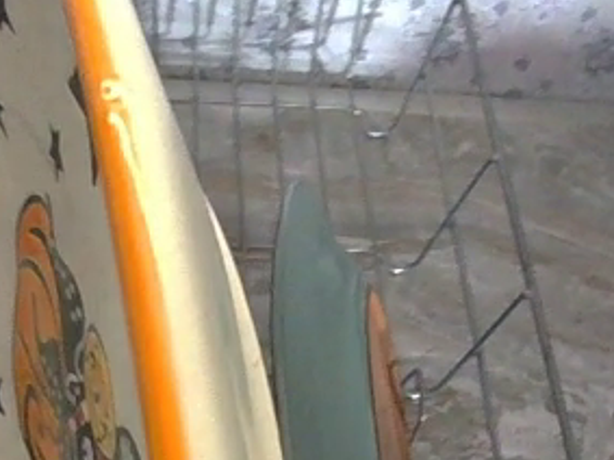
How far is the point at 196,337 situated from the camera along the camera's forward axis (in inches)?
2.42

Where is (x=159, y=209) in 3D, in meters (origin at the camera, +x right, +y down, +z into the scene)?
(-0.011, -0.002, 0.064)

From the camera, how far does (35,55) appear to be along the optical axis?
0.149 meters

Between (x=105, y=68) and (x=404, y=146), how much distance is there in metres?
0.518

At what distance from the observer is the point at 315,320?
0.876 ft

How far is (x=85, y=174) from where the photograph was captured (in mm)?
137

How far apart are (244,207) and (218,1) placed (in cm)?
13.6

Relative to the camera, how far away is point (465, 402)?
18.67 inches

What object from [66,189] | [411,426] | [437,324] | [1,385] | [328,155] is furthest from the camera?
[328,155]

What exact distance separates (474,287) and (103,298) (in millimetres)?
411

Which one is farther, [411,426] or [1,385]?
[411,426]

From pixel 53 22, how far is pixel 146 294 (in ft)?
0.295

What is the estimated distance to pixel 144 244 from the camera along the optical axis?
0.203 feet

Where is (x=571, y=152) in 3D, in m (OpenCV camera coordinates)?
(0.180, -0.052, 0.596)

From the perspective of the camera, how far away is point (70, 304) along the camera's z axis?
156mm

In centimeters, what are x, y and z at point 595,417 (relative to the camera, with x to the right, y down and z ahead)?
(16.2, 10.6, 48.1)

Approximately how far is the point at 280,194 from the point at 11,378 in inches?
13.38

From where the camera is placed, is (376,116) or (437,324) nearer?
(437,324)

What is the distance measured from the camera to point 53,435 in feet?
0.600

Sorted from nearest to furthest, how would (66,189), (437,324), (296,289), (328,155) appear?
(66,189) < (296,289) < (437,324) < (328,155)

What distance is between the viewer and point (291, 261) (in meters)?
0.275

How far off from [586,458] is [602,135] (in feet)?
0.802
